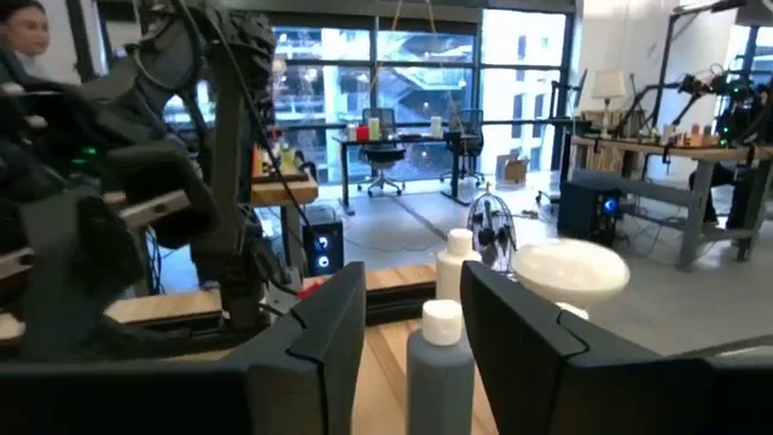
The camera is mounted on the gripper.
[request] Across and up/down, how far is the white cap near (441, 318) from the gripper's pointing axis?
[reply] Move 2.7 cm to the right and 10.3 cm down.
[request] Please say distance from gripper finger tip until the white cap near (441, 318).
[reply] That's about 16.6 cm.
